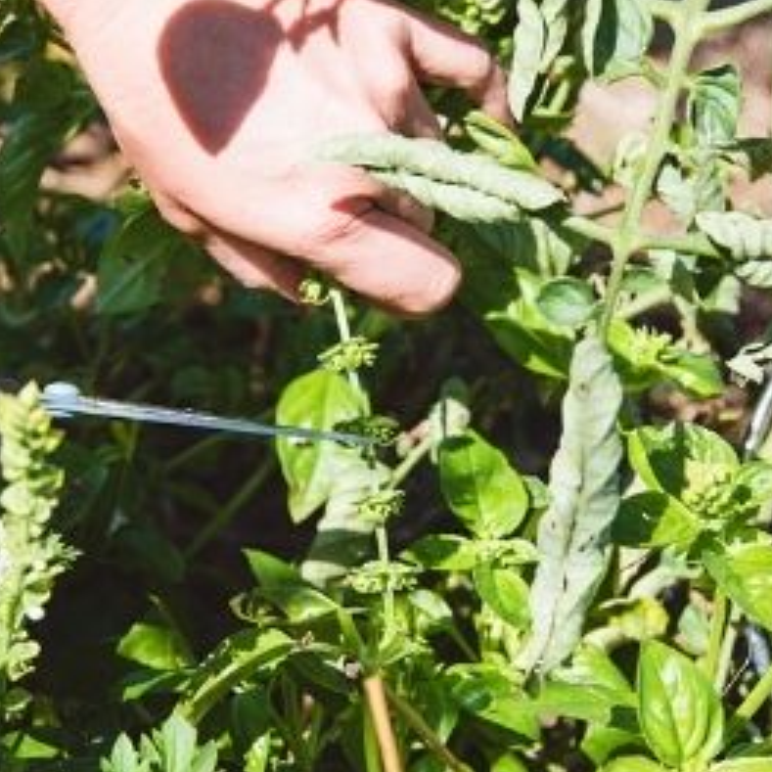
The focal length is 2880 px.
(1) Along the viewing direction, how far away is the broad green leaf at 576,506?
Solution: Estimated at 92.0 centimeters.
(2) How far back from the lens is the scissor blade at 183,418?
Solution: Approximately 98.0 centimeters.
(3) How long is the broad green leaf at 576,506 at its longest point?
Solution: 10.6 centimeters end to end.
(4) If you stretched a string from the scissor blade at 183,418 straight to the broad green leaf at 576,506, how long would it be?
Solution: Around 14.5 centimeters, point to point.
